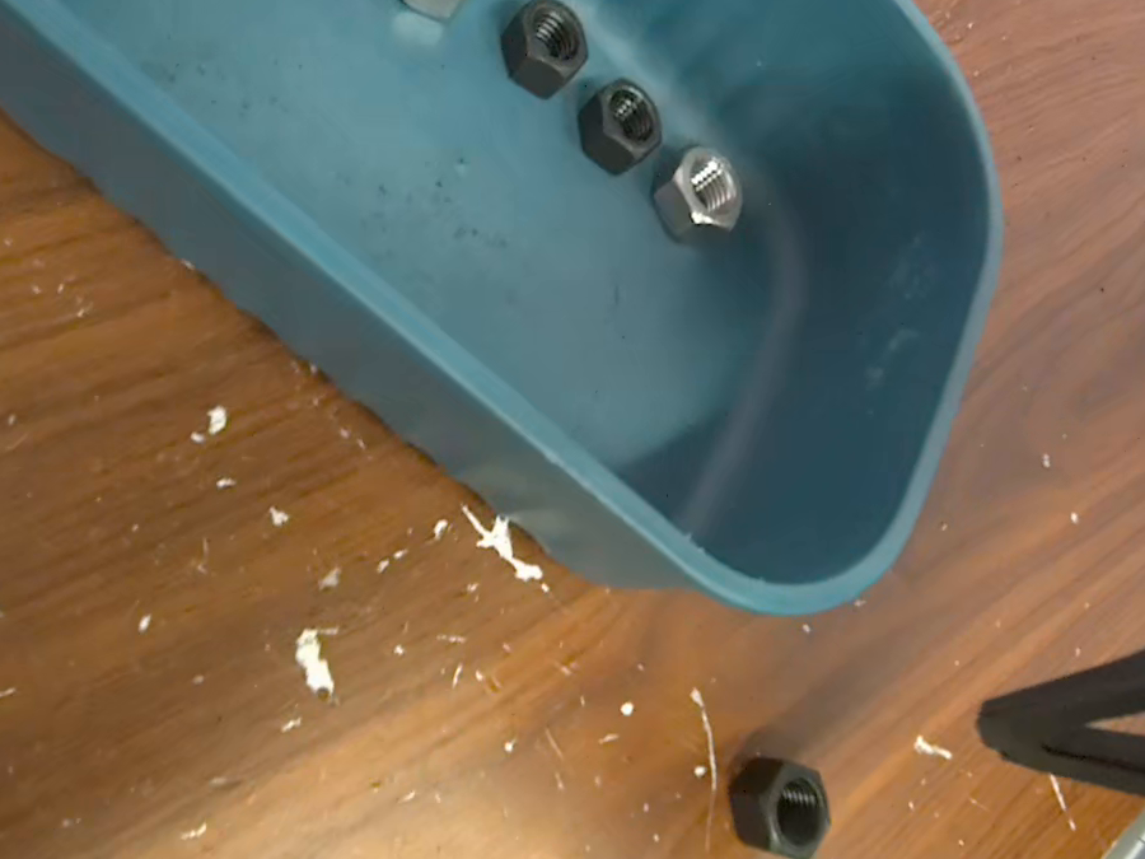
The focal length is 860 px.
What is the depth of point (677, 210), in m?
0.253
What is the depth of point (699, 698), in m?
0.243
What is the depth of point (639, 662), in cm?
23.5
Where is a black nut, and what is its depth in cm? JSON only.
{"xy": [774, 794], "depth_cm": 23.3}
